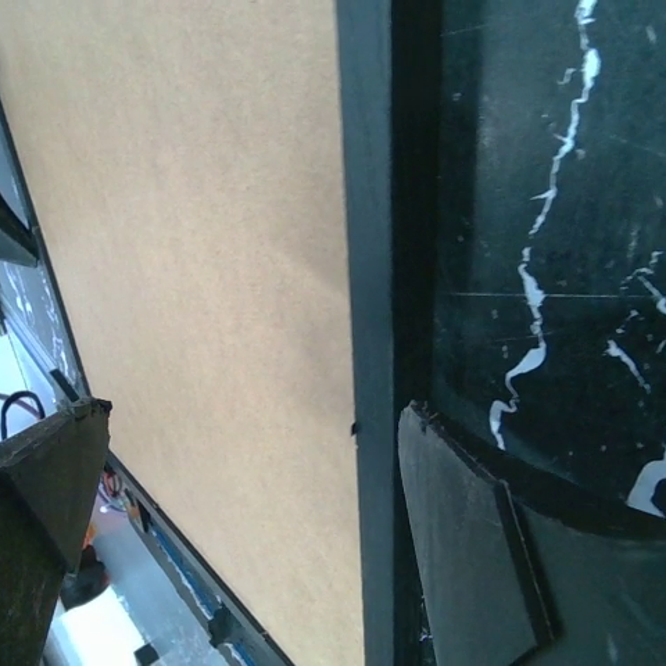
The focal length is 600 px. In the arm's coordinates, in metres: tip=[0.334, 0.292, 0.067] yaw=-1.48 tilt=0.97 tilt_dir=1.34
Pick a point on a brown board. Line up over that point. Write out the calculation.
Brown board: at (169, 97)
Where the gripper would land: (350, 361)
Offset right in the image ≈ -0.098 m
Offset up in the image ≈ 0.051 m
Image right, in the arm's axes = (cos(yaw), sin(yaw)) = (cos(-1.48), sin(-1.48)) = (0.091, -0.996)
Image up, in the arm's axes = (-sin(yaw), cos(yaw)) = (0.996, 0.091)
Move = offset right · image right + offset up · image up = -0.098 · (0.091, -0.996) + 0.051 · (0.996, 0.091) = (0.042, 0.102) m
Goal = tip + move = (0.334, 0.292) + (0.042, 0.102) = (0.376, 0.394) m
Distance to move = √(0.042² + 0.102²) = 0.110 m
Already lined up (within 0.02 m)? 0.110 ≥ 0.02, so no
